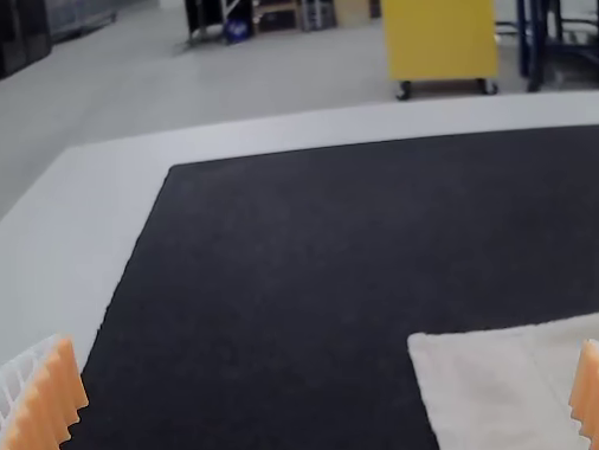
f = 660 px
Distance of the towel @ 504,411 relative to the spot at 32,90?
6.404 m.
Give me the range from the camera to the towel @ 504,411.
0.380 m.
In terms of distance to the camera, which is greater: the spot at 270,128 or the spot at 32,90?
The spot at 32,90.
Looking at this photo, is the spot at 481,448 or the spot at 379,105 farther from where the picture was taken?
The spot at 379,105.
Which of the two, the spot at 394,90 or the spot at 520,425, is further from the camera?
The spot at 394,90.
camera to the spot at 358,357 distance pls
0.455 m.
